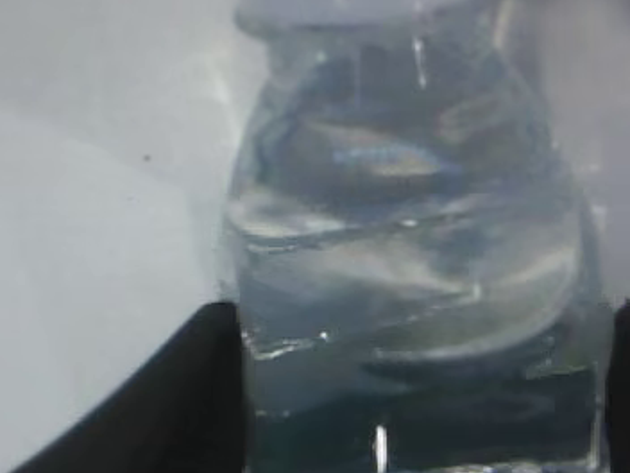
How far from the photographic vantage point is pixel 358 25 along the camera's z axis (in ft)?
0.40

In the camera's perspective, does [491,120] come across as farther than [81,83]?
No

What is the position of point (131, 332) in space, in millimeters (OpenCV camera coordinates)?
(-34, 18, 175)

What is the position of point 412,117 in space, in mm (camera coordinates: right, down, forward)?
(14, -17, 124)

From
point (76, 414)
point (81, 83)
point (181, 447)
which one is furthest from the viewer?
point (76, 414)

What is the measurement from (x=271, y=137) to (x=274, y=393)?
0.126 ft

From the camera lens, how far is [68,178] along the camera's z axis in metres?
0.16

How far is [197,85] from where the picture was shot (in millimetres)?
143

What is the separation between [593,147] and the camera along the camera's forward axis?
0.439ft

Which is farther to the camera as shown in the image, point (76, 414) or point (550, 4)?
point (76, 414)

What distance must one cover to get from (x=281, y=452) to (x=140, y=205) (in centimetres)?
5.8

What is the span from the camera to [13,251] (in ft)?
0.56

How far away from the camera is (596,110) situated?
0.13 metres

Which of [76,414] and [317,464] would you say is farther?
[76,414]

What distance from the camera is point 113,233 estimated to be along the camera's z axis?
16.3 centimetres

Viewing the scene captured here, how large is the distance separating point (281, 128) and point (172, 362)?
0.04 m

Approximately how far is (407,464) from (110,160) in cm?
7.4

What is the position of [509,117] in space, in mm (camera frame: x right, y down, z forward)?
(29, -18, 128)

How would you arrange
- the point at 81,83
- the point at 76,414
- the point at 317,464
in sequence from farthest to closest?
the point at 76,414
the point at 81,83
the point at 317,464

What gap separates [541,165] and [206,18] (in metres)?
0.06

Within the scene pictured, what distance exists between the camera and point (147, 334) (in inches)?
6.87

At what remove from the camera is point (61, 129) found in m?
0.15

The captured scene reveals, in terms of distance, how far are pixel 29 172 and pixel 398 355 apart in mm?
79
